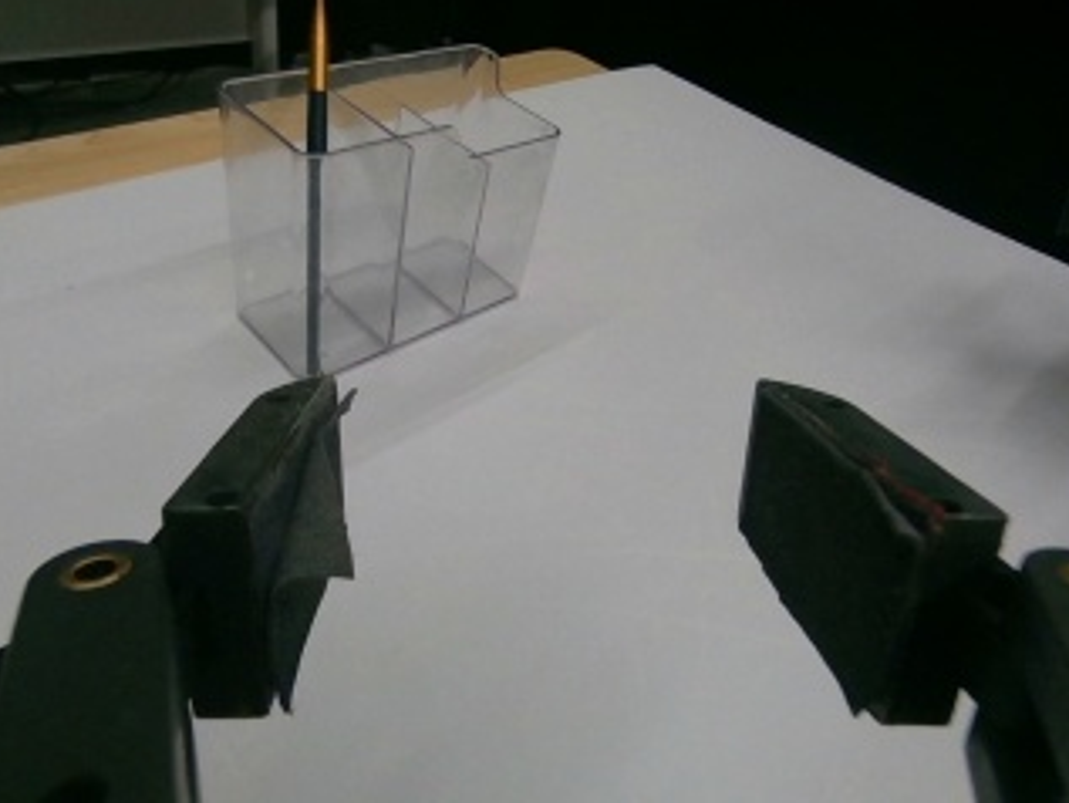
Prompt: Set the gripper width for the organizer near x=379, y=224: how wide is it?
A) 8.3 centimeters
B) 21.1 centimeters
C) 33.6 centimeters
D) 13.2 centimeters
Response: D

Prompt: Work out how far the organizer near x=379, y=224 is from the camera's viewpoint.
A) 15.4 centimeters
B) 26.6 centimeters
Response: B

